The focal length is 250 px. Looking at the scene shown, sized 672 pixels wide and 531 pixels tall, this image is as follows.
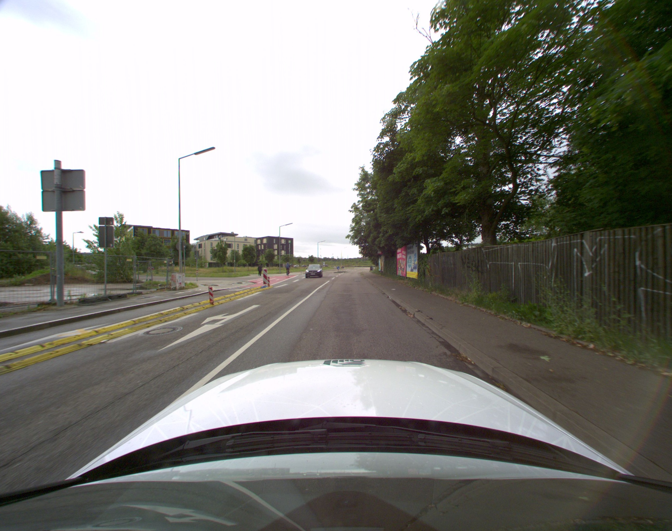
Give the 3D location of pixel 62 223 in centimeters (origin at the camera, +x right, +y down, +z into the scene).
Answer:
(-992, -141, 896)

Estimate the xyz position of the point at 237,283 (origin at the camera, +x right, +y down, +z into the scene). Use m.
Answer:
(-9.00, 1.72, 22.03)

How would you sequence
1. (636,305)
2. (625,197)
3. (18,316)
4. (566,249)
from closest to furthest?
1. (636,305)
2. (625,197)
3. (566,249)
4. (18,316)

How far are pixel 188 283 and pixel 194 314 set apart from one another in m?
12.0

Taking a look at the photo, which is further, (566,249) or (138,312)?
(138,312)

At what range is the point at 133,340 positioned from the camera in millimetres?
5254

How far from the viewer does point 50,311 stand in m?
8.46

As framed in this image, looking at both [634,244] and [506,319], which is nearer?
[634,244]

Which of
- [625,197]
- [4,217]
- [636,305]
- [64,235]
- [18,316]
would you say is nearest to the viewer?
[636,305]

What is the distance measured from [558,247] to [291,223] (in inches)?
1642

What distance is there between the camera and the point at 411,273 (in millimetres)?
18723

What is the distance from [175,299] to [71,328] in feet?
17.2

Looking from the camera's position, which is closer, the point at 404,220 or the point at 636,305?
the point at 636,305

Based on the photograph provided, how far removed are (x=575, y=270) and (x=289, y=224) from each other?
42259mm

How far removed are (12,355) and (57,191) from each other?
291 inches

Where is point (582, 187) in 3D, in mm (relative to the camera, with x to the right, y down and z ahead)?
(4058, -1268, 4221)

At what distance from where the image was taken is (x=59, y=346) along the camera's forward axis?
16.6 ft

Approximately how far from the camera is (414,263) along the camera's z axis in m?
17.8

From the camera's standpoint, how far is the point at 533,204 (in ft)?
27.0

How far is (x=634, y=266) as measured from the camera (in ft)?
13.8

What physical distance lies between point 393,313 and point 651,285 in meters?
5.15

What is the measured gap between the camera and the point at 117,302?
10.2 metres

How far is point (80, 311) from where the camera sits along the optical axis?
8.42m
